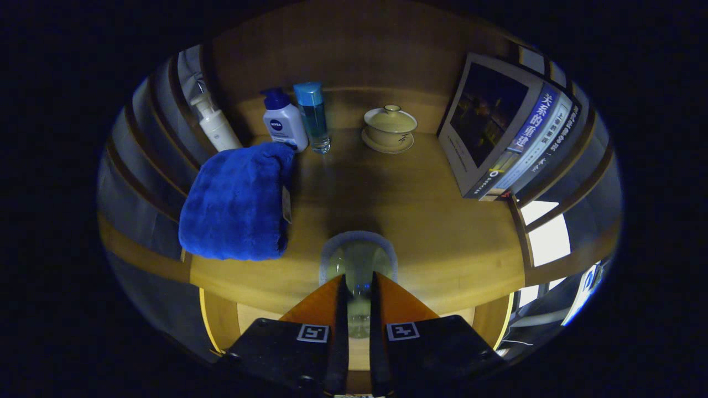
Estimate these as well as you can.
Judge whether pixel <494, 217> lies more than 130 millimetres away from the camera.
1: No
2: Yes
2
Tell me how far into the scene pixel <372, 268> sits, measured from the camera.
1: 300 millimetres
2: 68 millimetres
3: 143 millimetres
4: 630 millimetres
3
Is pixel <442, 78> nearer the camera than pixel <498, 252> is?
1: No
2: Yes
1
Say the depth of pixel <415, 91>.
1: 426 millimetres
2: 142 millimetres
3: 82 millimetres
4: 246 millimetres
4
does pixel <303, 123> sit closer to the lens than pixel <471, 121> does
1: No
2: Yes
1
